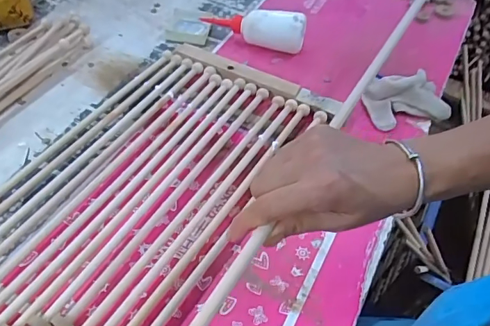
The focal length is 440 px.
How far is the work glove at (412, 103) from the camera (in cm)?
65.6
